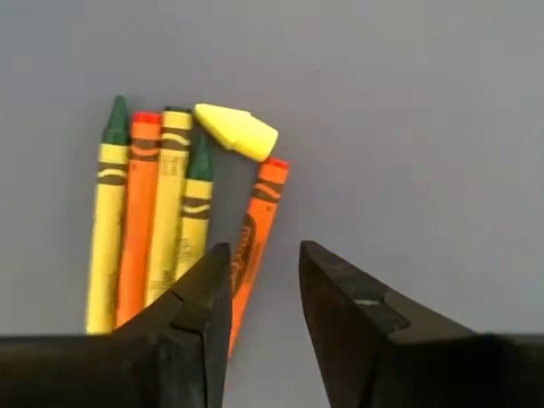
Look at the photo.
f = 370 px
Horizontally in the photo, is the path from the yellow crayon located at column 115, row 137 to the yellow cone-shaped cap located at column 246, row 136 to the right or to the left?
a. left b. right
b. right
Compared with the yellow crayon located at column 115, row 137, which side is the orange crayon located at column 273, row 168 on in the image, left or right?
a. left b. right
b. right
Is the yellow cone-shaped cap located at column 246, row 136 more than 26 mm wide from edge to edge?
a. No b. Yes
a. No
